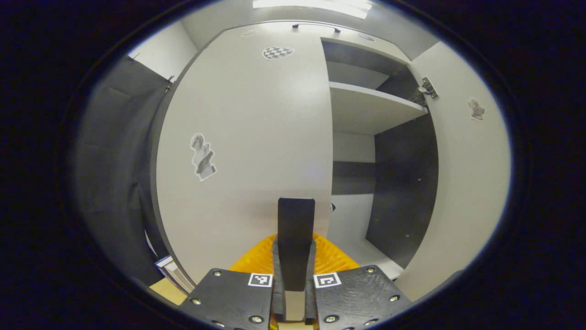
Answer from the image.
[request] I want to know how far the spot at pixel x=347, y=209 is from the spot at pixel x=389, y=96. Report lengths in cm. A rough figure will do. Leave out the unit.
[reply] 16
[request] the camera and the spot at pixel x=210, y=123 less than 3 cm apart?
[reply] no
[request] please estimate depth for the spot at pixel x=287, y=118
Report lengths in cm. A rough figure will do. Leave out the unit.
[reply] 6
